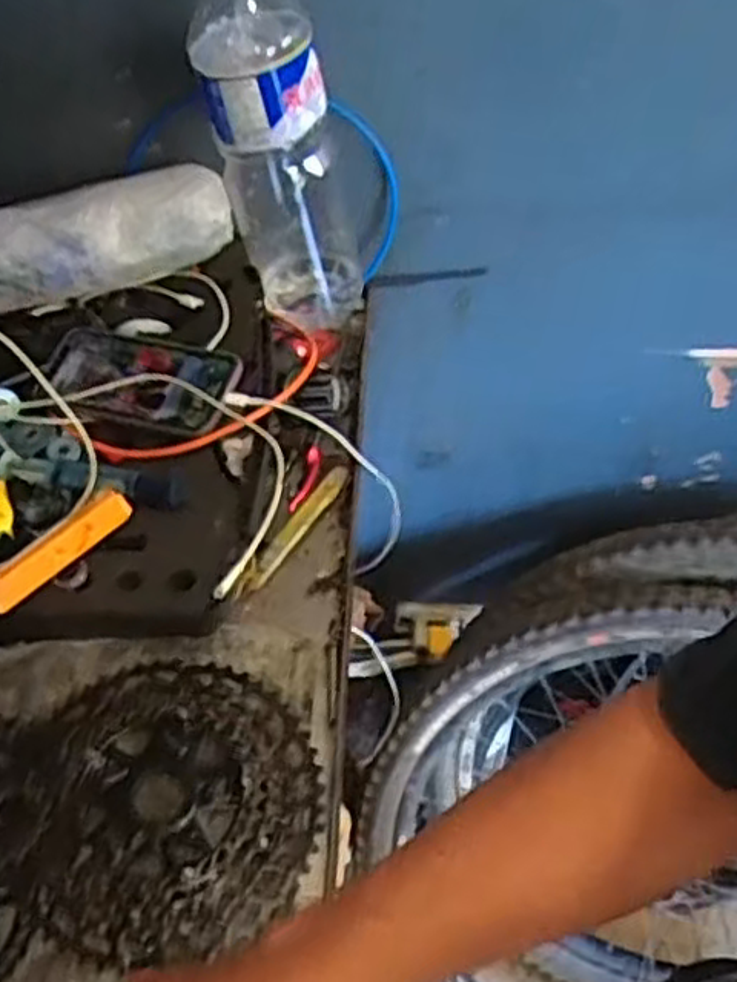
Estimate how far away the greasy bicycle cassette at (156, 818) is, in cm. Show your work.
Endpoints: (174, 661), (174, 963)
Real size ≈ 18.9 cm
Size in pixels = 963 - 661 = 302 px
Focal length ≈ 980 px
Distance = focal length * real size / size in pixels = 980 * 18.9 / 302 = 61.3 cm
